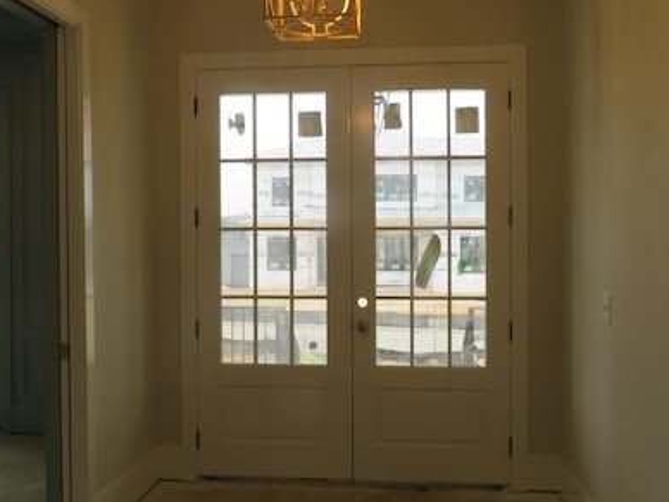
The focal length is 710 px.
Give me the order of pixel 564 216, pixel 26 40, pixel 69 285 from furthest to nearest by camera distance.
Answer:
pixel 26 40, pixel 564 216, pixel 69 285

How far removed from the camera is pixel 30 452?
466 cm

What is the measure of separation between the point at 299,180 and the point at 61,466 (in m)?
1.85

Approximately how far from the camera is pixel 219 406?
158 inches

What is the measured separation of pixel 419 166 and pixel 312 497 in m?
1.86

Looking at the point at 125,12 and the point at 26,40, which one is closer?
the point at 125,12

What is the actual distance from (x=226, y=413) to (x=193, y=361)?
345 millimetres

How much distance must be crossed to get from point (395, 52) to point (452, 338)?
5.22 feet

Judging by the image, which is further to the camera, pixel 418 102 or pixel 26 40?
pixel 26 40

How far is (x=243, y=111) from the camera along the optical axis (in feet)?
13.0

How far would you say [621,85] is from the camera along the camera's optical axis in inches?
105

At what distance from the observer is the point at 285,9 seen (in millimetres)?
2078

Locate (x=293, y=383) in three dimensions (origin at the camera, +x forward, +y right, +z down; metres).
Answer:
(3.97, -0.22, 0.74)

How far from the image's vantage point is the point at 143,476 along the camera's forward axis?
3.83 metres

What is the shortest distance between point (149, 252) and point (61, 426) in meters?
1.14

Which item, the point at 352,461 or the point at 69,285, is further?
the point at 352,461

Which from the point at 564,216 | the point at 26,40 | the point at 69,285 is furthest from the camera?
the point at 26,40

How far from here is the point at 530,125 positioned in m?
3.80

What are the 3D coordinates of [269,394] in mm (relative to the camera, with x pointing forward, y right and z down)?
(3985, -361, 800)

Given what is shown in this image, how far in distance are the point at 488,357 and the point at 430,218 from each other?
822mm

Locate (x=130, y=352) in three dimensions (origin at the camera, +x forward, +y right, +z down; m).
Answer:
(3.65, -1.05, 0.52)

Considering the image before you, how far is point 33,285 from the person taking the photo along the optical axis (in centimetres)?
500

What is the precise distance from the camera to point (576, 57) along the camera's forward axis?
343cm
